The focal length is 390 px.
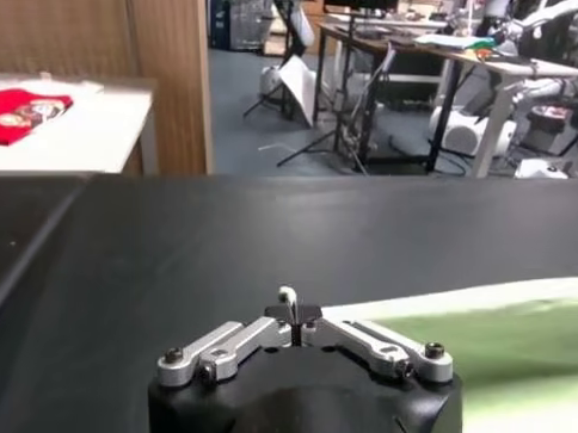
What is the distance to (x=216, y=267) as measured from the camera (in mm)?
386

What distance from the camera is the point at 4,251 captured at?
0.382 meters

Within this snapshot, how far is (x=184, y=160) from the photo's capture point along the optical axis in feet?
3.510

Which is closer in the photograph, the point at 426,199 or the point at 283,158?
the point at 426,199

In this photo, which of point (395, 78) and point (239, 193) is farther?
point (395, 78)

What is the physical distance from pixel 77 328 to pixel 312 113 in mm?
3054

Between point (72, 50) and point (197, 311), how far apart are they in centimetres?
112.6

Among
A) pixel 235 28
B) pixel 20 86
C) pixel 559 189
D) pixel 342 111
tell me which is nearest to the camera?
pixel 559 189

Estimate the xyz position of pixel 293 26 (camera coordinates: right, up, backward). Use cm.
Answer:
(3.4, 165.8, -342.4)

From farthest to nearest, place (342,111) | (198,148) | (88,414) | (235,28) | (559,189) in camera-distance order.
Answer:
(235,28), (342,111), (198,148), (559,189), (88,414)

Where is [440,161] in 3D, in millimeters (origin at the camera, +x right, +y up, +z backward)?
(1028, 374, -2702)

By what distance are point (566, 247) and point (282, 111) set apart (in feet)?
10.169

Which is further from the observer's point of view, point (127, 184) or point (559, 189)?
point (559, 189)

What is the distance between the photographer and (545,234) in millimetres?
486

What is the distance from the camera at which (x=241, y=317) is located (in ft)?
1.094

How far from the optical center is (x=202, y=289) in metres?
0.358

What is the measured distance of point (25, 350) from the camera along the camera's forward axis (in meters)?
0.287

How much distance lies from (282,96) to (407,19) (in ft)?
3.964

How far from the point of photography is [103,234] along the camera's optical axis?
417 millimetres

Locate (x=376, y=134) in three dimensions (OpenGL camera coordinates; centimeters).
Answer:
(69.3, 65.2, -313.4)

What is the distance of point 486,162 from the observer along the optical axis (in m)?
1.808

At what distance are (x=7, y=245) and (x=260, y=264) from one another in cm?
26.0

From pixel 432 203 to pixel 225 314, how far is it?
1.078 ft
